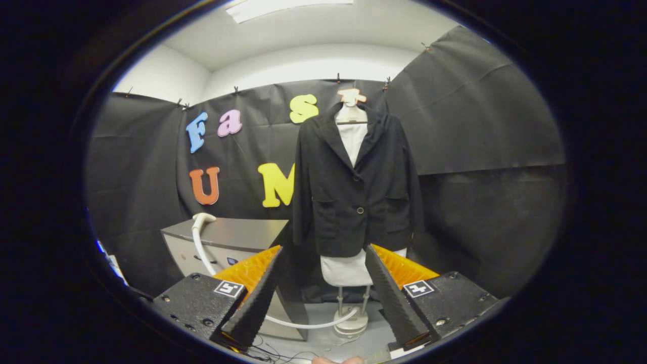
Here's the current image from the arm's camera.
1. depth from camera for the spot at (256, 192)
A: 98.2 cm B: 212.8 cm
A
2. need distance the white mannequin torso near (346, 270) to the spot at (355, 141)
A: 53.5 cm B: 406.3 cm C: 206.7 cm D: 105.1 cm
A
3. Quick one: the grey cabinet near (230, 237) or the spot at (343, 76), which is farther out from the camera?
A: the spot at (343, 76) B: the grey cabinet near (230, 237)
A
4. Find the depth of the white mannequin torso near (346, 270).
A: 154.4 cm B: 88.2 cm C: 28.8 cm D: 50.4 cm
D
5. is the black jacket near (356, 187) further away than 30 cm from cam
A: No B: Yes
B
